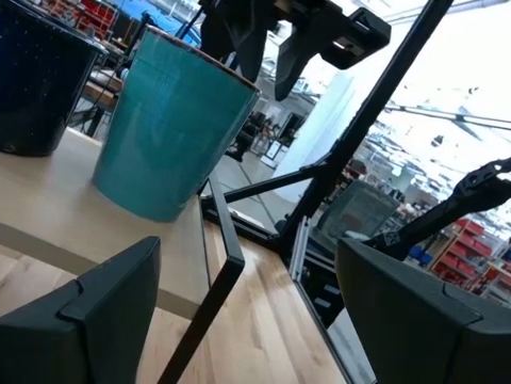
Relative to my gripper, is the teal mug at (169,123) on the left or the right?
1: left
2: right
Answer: 1
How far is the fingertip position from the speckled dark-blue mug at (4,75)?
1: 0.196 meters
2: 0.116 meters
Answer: 1
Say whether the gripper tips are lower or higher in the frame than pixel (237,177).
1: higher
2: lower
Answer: 2
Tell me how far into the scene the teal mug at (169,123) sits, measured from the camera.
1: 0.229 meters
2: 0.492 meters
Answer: 1
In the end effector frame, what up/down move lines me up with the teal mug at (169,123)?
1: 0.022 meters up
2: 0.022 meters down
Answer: 1
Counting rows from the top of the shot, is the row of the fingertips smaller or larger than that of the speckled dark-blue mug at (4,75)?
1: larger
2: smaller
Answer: 1
